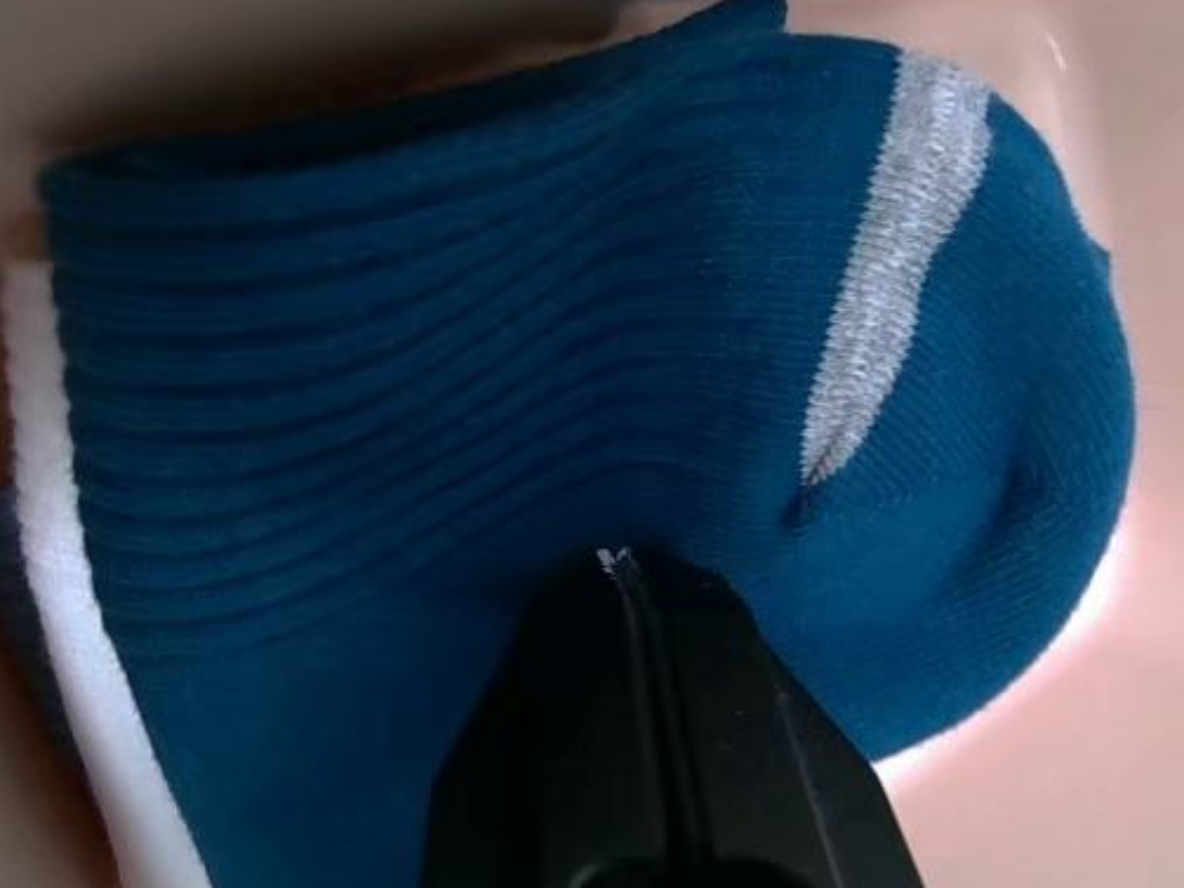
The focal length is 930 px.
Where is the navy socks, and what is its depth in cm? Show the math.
Location: (566, 415)
Edges: (43, 634), (1080, 229)
Span in pixels = sqrt((1080 - 43)^2 + (634 - 229)^2) = 1113 px
True span: about 11.0 cm
Depth = focal length * true span / span in pixels = 930 * 11.0 / 1113 = 9.2 cm
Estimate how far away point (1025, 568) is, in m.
0.10
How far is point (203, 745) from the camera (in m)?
0.09
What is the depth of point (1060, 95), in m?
0.18
